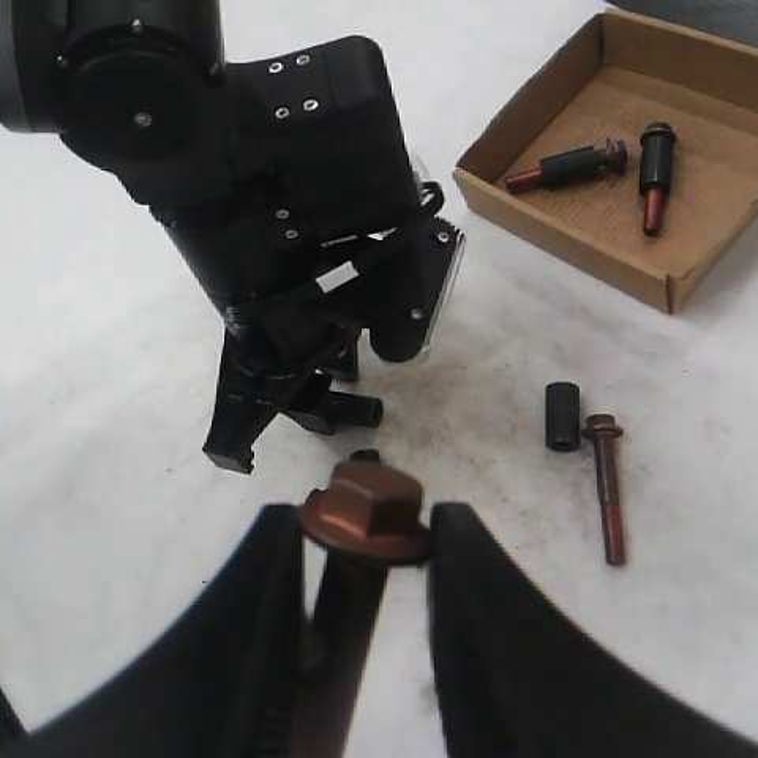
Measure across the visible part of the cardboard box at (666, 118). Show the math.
True size ≈ 15.9 cm
Edge pixels: (554, 253), (730, 42)
Size in pixels = √((730 - 554)² + (253 - 42)²) = 275 px
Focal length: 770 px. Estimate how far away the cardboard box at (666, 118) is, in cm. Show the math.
Depth = focal length · true size / size in pixels = 770 · 15.9 / 275 = 44.5 cm
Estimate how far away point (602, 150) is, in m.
0.479
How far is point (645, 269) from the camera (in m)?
0.405
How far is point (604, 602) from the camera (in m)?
0.375
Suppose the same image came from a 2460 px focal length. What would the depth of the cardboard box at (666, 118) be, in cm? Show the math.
Depth = focal length · true size / size in pixels = 2460 · 15.9 / 275 = 142.2 cm
